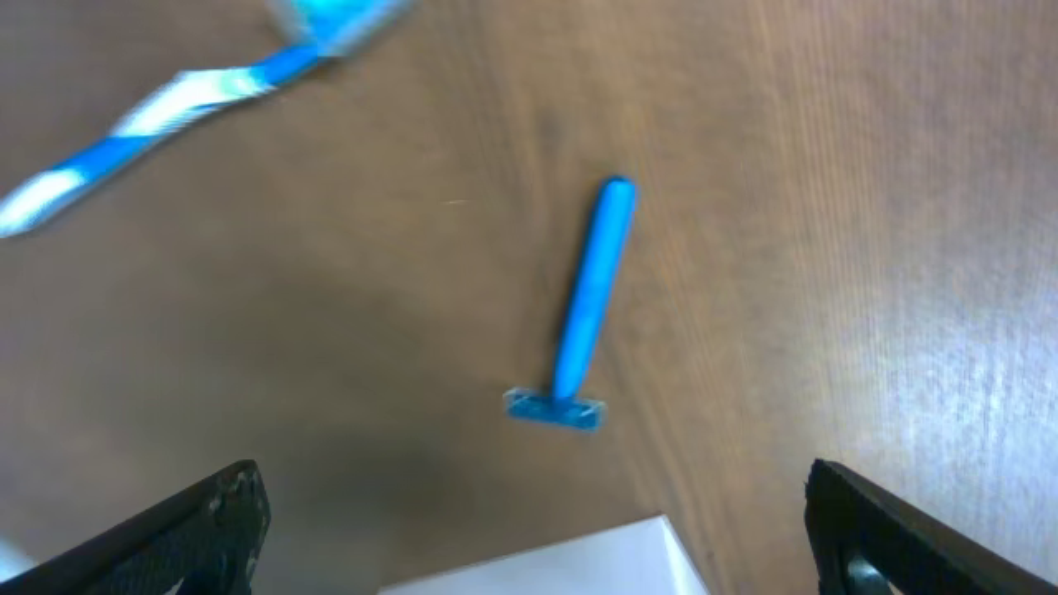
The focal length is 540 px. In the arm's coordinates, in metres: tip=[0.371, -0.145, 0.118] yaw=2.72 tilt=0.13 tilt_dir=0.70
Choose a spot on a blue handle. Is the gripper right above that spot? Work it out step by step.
Blue handle: at (615, 209)
Spot straight below the gripper: (545, 213)
Error right in the picture ≈ 0.025 m
Error up in the picture ≈ 0.006 m
Picture right, in the arm's axes = (cos(yaw), sin(yaw)) = (cos(2.72), sin(2.72)) = (-0.912, 0.409)
Picture up, in the arm's axes = (-sin(yaw), cos(yaw)) = (-0.409, -0.912)
Move = error right × picture right + error up × picture up = 0.025 × (-0.912, 0.409) + 0.006 × (-0.409, -0.912) = (-0.025, 0.005) m
Goal = tip + move = (0.371, -0.145) + (-0.025, 0.005) = (0.346, -0.140) m
Distance to move = √((-0.025)² + 0.005²) = 0.025 m
Lined up (within 0.02 m)? 0.025 ≥ 0.02, so no
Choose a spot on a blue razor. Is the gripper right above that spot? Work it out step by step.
Blue razor: at (333, 25)
Spot straight below the gripper: (545, 213)
Error right in the picture ≈ -0.068 m
Error up in the picture ≈ 0.065 m
Picture right, in the arm's axes = (cos(yaw), sin(yaw)) = (cos(2.72), sin(2.72)) = (-0.912, 0.409)
Picture up, in the arm's axes = (-sin(yaw), cos(yaw)) = (-0.409, -0.912)
Move = error right × picture right + error up × picture up = -0.068 × (-0.912, 0.409) + 0.065 × (-0.409, -0.912) = (0.035, -0.087) m
Goal = tip + move = (0.371, -0.145) + (0.035, -0.087) = (0.406, -0.232) m
Distance to move = √(0.035² + (-0.087)²) = 0.094 m
Lined up (within 0.02 m)? 0.094 ≥ 0.02, so no
